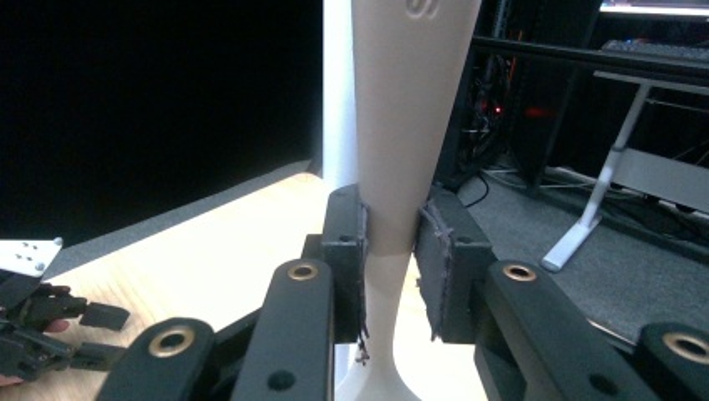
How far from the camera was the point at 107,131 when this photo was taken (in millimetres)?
1230

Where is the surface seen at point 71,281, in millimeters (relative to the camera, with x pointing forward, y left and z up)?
(467, 367, -106)

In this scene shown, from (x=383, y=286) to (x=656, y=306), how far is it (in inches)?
60.83

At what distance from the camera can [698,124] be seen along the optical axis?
144.1 cm

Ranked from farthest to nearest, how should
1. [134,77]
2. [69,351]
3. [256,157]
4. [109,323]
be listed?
[256,157] > [134,77] > [109,323] > [69,351]

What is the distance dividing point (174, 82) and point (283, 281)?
148.5 cm

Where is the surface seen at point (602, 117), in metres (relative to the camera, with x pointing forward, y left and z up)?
(1.791, -1.235, 0.409)

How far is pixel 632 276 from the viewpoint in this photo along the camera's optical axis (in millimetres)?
1340

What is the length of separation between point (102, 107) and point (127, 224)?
17.94 inches

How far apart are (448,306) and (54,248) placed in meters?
0.40

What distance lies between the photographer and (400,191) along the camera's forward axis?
0.08 m

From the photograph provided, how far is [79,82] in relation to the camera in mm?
1120

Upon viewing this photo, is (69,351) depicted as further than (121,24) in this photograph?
No

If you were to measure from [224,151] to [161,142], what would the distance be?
0.902ft

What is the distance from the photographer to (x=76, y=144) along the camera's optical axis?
1.18 meters

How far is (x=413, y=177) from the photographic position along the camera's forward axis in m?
0.08

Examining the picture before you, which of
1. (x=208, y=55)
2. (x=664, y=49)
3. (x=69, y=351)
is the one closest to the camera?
(x=69, y=351)

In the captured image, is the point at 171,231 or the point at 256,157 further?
the point at 256,157

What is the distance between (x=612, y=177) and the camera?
143.3 centimetres

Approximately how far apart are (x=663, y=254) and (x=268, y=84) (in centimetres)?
179.0

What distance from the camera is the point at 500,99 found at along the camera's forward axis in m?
1.95

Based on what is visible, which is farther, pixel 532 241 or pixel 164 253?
pixel 532 241

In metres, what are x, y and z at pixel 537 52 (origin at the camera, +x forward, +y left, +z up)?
(0.921, -0.469, 0.377)
